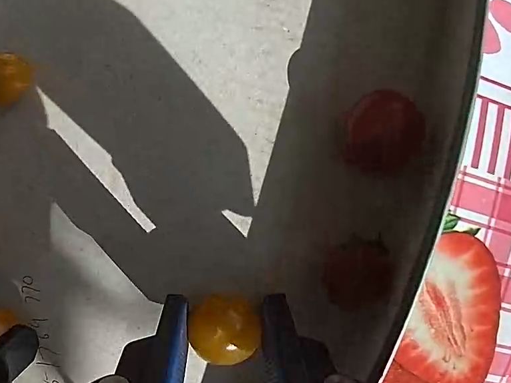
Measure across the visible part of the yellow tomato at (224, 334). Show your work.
Real size ≈ 2.1 cm
Opposite edges: (224, 295), (224, 364)
Apparent size = 364 - 295 = 69 px
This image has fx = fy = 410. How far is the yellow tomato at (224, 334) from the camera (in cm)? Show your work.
Distance = focal length * real size / apparent size = 410 * 2.1 / 69 = 12.5 cm
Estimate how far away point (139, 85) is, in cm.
13.7
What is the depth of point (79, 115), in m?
0.14
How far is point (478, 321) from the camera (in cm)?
11.7
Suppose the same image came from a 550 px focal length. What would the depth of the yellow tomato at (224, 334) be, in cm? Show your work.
Distance = focal length * real size / apparent size = 550 * 2.1 / 69 = 16.7 cm
